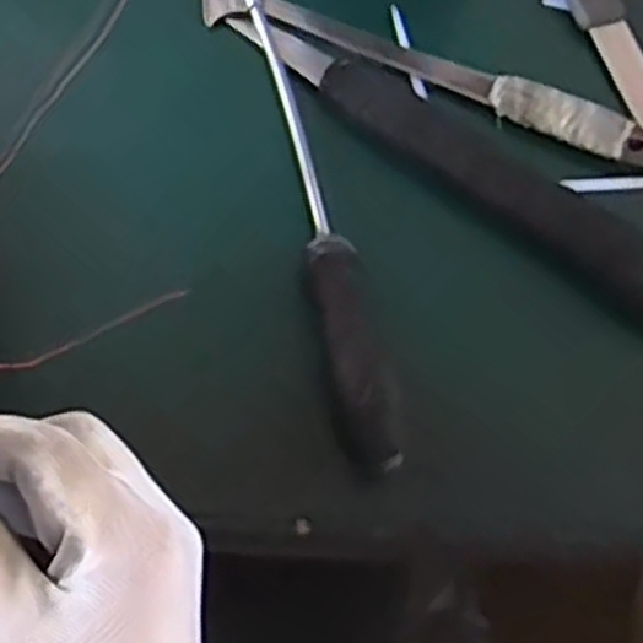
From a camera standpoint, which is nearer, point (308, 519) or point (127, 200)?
point (308, 519)

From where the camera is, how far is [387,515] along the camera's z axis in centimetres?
39.3

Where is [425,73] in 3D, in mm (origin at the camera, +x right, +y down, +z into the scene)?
(49, -119, 478)

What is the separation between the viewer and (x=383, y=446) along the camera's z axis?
15.01 inches

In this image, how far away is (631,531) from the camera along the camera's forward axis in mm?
405

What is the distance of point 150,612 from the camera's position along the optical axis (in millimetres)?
268

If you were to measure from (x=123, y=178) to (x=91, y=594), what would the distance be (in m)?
0.252

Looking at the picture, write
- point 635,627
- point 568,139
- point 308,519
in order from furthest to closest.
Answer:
1. point 635,627
2. point 568,139
3. point 308,519

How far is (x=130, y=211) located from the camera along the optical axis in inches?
18.21

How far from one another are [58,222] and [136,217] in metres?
0.038

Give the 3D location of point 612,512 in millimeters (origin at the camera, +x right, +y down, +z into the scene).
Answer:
(120, 79, 403)

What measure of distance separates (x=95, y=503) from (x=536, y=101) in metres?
0.298

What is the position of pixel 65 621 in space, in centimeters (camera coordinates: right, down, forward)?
(-7.2, 8.4, 25.9)

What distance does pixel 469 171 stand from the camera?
17.74 inches

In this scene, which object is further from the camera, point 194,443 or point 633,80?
point 633,80

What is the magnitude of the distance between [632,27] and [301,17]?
0.162 m

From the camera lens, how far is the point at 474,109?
1.542 ft

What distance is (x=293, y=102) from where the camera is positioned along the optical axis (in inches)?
17.99

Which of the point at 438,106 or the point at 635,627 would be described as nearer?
the point at 438,106

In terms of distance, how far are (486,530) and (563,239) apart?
13.3cm

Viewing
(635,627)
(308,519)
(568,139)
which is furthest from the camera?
(635,627)

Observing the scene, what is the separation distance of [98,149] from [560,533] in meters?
0.278

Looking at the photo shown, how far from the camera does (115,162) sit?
1.531 feet
